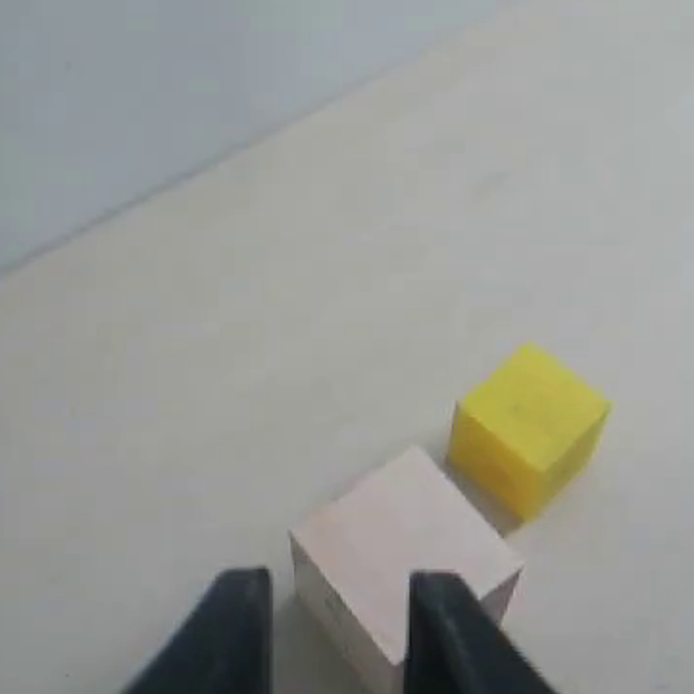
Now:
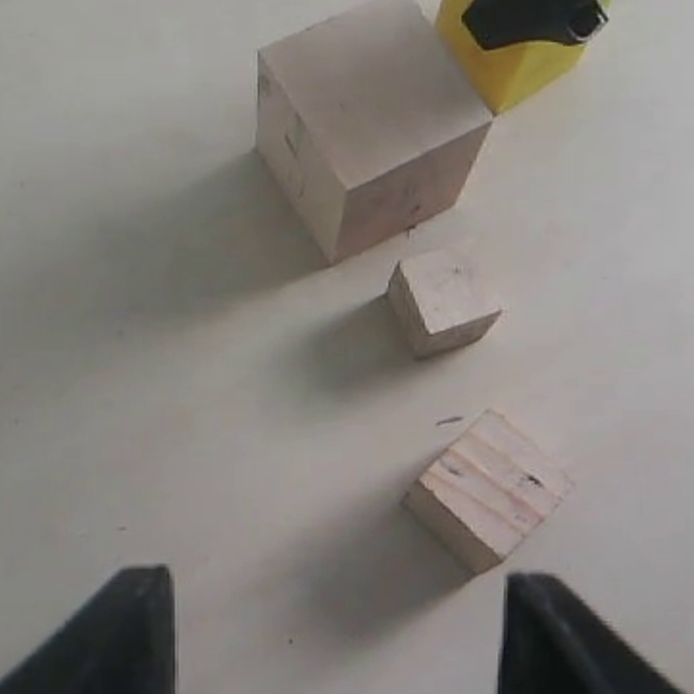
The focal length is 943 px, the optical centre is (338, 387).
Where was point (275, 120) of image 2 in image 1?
[313, 584]
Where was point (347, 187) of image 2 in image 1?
[391, 660]
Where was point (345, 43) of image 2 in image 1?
[368, 510]
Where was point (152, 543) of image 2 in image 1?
out of view
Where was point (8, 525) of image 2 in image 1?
out of view
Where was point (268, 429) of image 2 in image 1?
out of view
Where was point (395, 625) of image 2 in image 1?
out of view
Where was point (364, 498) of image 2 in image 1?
out of view
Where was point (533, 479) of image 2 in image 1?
out of view
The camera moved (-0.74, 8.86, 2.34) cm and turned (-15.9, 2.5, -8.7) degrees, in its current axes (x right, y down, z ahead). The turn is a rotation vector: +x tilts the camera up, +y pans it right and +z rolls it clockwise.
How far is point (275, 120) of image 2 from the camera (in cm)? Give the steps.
Match in image 1: (313, 584)
Lens distortion: small
Without the rotation = (313, 584) rotated by (15.9, -2.5, 8.7) degrees = (263, 311)
Parallax in y = 311 - 120 = 191 px
Pixels from centre = 311 - 387 = -76 px
Depth = (focal length × move down - pixels from centre × move ahead) / parallax = (943 × 8.86 - (-76) × 2.34) / 191 = (8354.98 - (-177.84)) / 191 = 8532.82 / 191 = 44.7 cm
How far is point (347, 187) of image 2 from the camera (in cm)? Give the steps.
Match in image 1: (391, 660)
Lens distortion: small
Without the rotation = (391, 660) rotated by (15.9, -2.5, 8.7) degrees = (328, 393)
Parallax in y = 393 - 187 = 206 px
Pixels from centre = 393 - 387 = 6 px
Depth = (focal length × move down - pixels from centre × move ahead) / parallax = (943 × 8.86 - 6 × 2.34) / 206 = (8354.98 - 14.04) / 206 = 8340.94 / 206 = 40.5 cm
